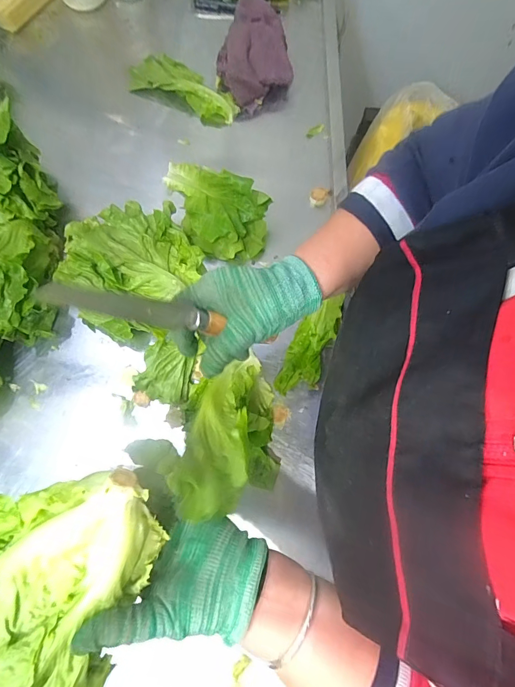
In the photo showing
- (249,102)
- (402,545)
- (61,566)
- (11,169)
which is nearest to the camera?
(402,545)

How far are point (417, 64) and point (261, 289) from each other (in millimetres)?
1052

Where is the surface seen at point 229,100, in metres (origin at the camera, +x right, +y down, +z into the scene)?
(-0.042, -0.360, 0.565)

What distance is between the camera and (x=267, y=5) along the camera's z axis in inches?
24.22

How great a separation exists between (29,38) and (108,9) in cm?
13.8

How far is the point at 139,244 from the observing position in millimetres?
458

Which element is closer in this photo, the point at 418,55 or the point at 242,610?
the point at 242,610

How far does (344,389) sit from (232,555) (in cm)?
14.2

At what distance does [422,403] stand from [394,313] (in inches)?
2.54

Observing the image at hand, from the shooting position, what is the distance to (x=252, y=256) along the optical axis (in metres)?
0.509

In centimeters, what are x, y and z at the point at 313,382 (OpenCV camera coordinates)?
(6.8, 4.7, 46.2)

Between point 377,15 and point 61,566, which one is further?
point 377,15

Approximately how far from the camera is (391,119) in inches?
27.84

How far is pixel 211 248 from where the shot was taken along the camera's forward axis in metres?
0.493

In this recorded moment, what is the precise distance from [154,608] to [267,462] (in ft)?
0.651

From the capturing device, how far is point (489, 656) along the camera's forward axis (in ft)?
0.543

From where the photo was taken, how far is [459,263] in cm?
22.0

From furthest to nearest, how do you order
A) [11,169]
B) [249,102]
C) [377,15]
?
[377,15]
[249,102]
[11,169]

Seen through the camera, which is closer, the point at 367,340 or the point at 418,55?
the point at 367,340

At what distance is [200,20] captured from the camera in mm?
649

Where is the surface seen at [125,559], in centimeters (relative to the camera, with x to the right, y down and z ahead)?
(-8.2, 13.5, 23.9)

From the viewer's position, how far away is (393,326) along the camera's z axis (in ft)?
0.833

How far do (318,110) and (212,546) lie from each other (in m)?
0.614
